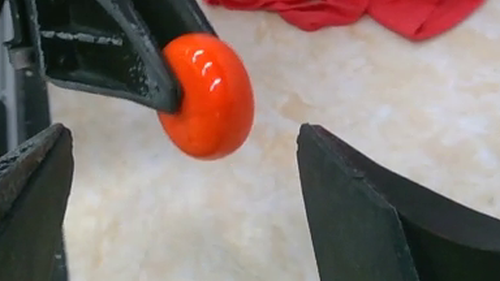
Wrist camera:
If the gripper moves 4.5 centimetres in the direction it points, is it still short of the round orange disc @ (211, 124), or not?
no
